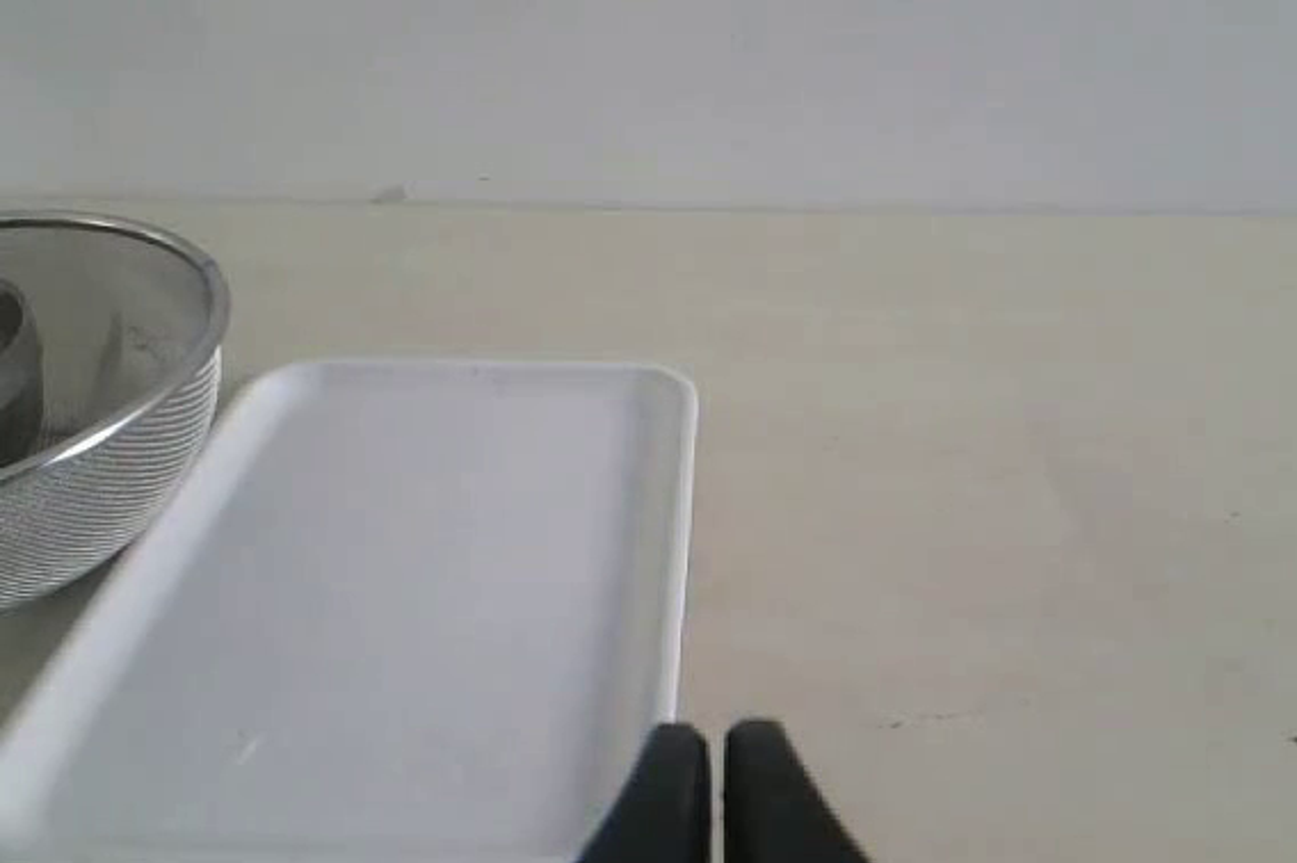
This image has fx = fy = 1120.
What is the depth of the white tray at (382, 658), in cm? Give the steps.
Real size ≈ 18.9 cm
Opposite edges: (87, 612), (678, 629)
Size in the image = √((678 − 87)² + (629 − 612)²) = 591 px
Depth = focal length × real size / size in the image = 1120 × 18.9 / 591 = 35.8 cm
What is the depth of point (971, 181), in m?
0.64
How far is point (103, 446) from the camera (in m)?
0.33
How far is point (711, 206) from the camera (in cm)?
65.5
